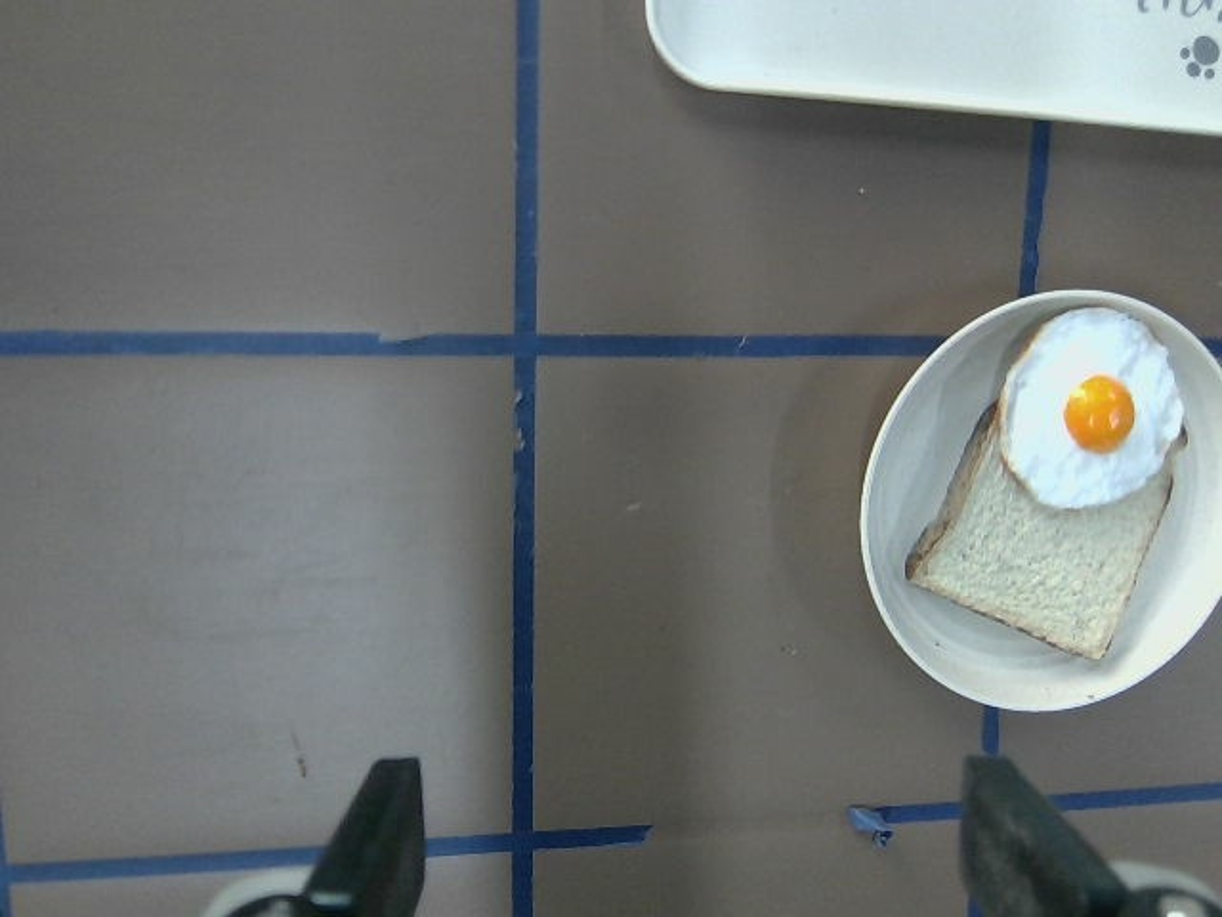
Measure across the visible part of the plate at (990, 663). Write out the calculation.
Actual span ≈ 19.3 cm
Edges: (1040, 295), (1040, 709)
Span in the image = 709 − 295 = 414 px
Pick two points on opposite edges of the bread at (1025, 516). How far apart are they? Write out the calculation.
Actual span ≈ 9.6 cm
Edges: (949, 486), (1140, 563)
Span in the image = √((1140 − 949)² + (563 − 486)²) = 206 px
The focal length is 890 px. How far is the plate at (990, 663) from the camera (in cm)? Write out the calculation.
Distance = focal length × actual span ÷ span in the image = 890 × 19.3 ÷ 414 = 41.5 cm
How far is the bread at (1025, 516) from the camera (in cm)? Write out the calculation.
Distance = focal length × actual span ÷ span in the image = 890 × 9.6 ÷ 206 = 41.5 cm
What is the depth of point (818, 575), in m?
0.417
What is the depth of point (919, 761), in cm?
43.3
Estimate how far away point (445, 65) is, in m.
0.377
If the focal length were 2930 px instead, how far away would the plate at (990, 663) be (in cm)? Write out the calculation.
Distance = focal length × actual span ÷ span in the image = 2930 × 19.3 ÷ 414 = 136.6 cm
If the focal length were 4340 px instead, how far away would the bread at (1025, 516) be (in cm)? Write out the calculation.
Distance = focal length × actual span ÷ span in the image = 4340 × 9.6 ÷ 206 = 202.3 cm
